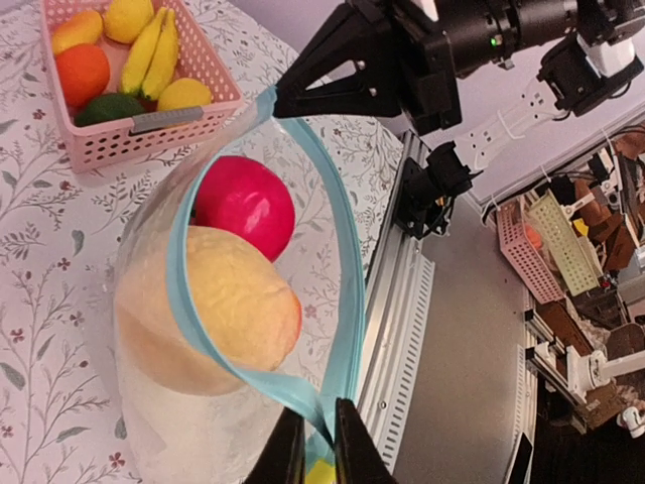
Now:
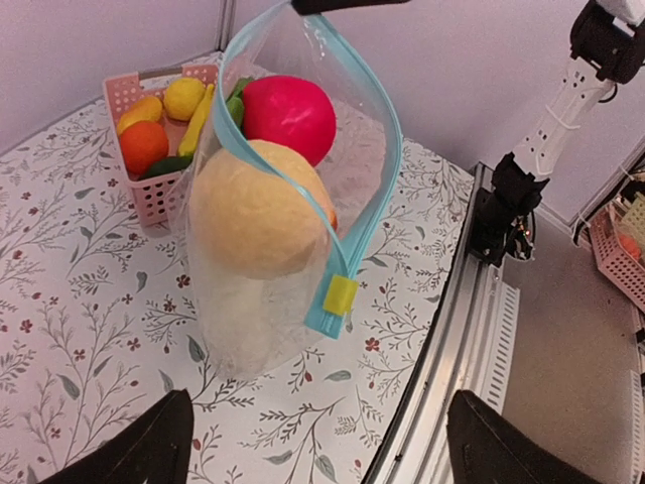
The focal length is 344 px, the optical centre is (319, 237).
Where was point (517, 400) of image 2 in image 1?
[428, 366]
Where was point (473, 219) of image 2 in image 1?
[400, 189]
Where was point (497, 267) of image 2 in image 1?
[418, 240]
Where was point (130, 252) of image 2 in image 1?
[62, 205]
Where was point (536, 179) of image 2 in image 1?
[471, 172]
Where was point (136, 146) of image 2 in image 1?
[76, 76]
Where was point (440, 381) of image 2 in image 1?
[368, 347]
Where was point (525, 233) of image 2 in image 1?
[444, 209]
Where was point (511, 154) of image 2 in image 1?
[452, 143]
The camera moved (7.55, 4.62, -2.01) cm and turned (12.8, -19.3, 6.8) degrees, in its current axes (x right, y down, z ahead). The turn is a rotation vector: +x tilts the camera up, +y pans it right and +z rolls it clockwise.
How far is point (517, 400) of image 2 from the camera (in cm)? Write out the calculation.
Match in image 1: (428, 366)
Lens distortion: too large to triangulate
Depth by eye ≈ 36.6 cm
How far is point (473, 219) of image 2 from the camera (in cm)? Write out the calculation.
Match in image 1: (400, 189)
Lens distortion: too large to triangulate
Depth by eye ≈ 57.3 cm
